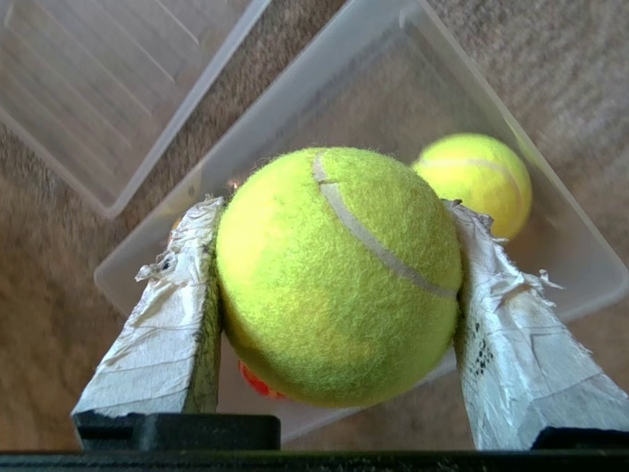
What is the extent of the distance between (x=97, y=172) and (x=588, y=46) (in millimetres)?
357

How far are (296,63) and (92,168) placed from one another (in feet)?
0.663

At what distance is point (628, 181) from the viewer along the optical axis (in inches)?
9.79

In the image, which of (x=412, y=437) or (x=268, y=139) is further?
(x=412, y=437)

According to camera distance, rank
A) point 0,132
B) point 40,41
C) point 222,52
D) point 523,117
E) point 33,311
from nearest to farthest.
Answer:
point 523,117 → point 222,52 → point 40,41 → point 0,132 → point 33,311

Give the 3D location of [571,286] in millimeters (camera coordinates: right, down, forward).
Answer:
(166, 33, 278)

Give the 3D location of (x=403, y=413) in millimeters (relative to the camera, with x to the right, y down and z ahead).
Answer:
(73, 147, 348)

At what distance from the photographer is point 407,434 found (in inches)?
13.97

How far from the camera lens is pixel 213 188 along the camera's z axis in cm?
32.1

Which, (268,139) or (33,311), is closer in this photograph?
(268,139)

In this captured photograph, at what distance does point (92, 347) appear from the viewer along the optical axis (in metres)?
0.435

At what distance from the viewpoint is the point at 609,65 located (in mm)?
232

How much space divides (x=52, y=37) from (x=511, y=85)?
1.093ft

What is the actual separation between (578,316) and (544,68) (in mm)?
161

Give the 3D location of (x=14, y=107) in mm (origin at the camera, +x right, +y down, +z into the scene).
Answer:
(-261, -112, 353)

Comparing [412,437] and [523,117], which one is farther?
[412,437]

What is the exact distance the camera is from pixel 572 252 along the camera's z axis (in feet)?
0.885

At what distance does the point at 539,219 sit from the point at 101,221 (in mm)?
348

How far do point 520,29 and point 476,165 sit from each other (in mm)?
90

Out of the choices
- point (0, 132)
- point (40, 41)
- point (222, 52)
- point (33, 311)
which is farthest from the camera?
point (33, 311)

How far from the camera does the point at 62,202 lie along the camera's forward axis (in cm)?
37.4

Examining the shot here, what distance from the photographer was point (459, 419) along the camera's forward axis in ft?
1.094

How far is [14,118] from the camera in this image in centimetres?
35.8
